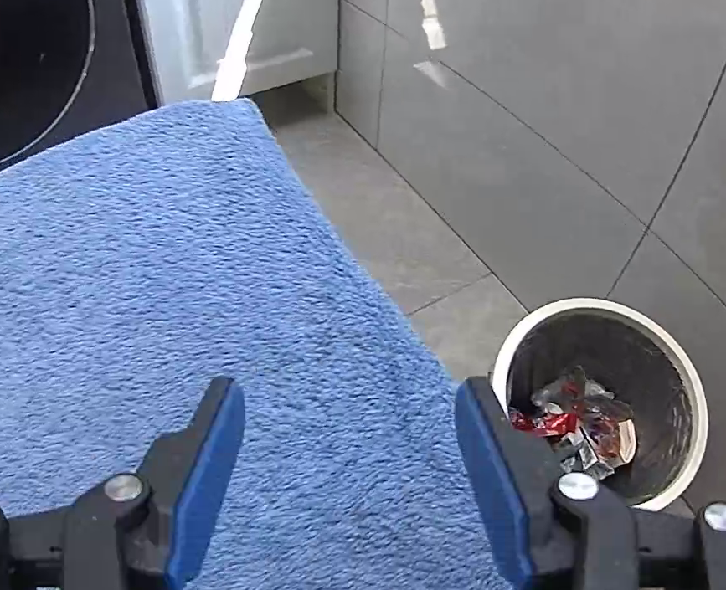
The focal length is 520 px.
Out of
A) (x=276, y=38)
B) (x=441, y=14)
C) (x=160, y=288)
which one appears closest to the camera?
(x=160, y=288)

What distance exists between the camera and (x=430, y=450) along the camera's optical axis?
223mm

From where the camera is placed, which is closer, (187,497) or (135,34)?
(187,497)

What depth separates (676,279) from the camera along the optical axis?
55.2cm

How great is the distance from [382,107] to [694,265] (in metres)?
0.70

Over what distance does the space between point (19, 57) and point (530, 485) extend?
3.030 feet

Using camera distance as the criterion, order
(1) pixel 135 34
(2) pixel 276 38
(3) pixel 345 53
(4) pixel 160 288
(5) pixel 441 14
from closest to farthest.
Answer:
(4) pixel 160 288
(5) pixel 441 14
(1) pixel 135 34
(2) pixel 276 38
(3) pixel 345 53

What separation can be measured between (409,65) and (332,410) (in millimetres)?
793

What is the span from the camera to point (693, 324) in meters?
0.55

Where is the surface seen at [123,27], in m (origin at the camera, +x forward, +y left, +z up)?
(0.732, 0.416, 0.457)

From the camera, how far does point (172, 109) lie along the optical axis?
369 mm

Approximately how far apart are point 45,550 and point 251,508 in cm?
14.7

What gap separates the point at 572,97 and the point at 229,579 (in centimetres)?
63.0

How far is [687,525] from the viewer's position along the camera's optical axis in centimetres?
7.2

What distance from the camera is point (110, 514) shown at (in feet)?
0.23

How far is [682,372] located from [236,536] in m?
0.51

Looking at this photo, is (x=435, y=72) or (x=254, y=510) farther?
(x=435, y=72)

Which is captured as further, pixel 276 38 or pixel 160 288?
pixel 276 38

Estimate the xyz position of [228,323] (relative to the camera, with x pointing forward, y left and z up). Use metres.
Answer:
(0.259, 0.069, -0.015)

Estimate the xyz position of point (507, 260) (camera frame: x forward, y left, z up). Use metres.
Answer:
(0.862, -0.250, 0.057)

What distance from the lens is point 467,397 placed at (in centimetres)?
11.2

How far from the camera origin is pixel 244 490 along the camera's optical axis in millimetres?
209

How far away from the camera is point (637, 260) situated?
602 mm
